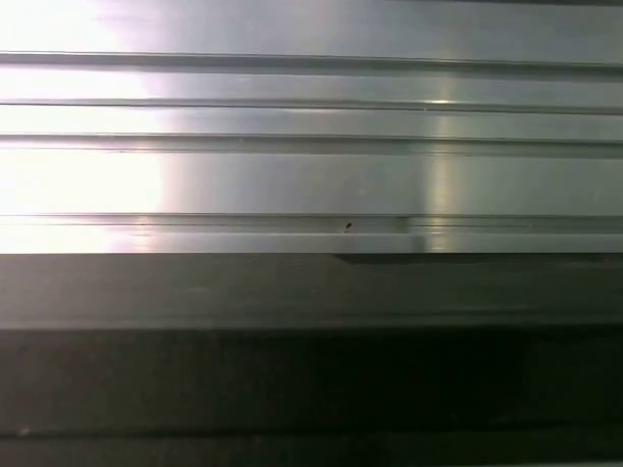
Query: Tell me the distance between the camera and the spot at (201, 103). (in centimetres) Round it. Spell it out.
Result: twenty centimetres
Query: How far back from the lens is the spot at (278, 32)? (in centimetres) Round it. Spell it out.
Result: twenty centimetres
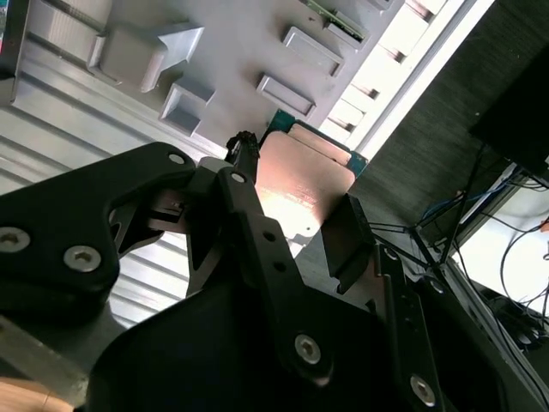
Query: Tell me the distance between the camera and the spot at (93, 263). (in centimetres) Round it. Spell it out.
Result: six centimetres
Query: How far back from the lens is the spot at (377, 69)? (in centimetres) Round it. Spell it out.
Result: thirty-two centimetres
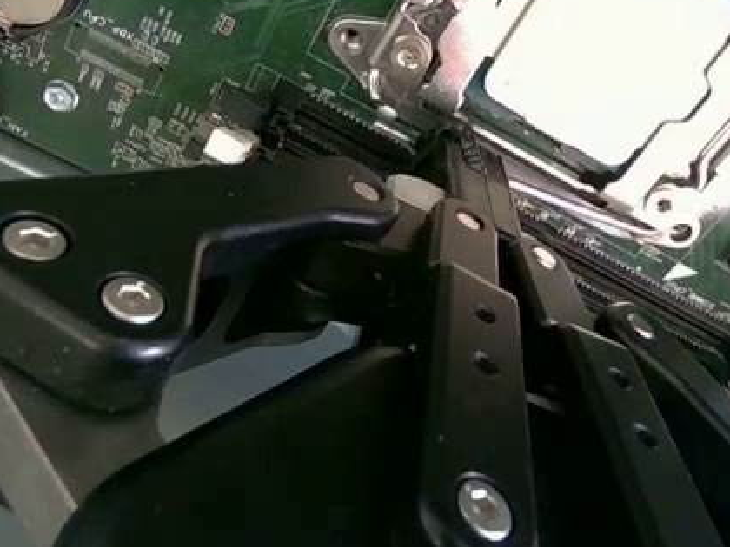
Query: Tell me the distance between the camera and the spot at (129, 492). (in centimetres) Round it. Spell it out.
Result: six centimetres
Query: How far back from the lens is the spot at (192, 210)? (in centimetres) Round it. Spell it out.
Result: nine centimetres
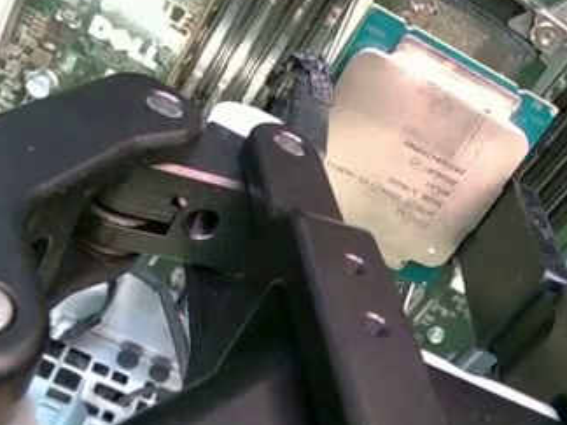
Query: Tell me the distance between the camera and the spot at (490, 112). (in centimetres) Round it. Spell it out.
Result: fourteen centimetres
Query: How far back from the lens is the spot at (282, 324)? (in centimetres) Round it. Spell it out.
Result: nine centimetres
